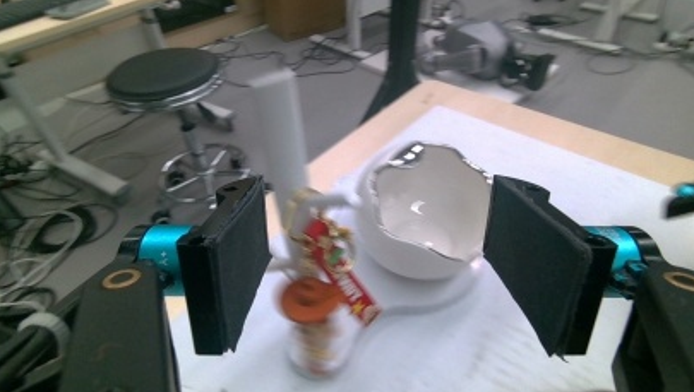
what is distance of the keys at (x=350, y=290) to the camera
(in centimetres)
24 centimeters

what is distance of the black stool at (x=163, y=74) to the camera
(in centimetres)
101 centimeters

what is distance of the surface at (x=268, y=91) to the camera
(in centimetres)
16 centimeters

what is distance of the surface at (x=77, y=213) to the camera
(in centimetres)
133 centimeters

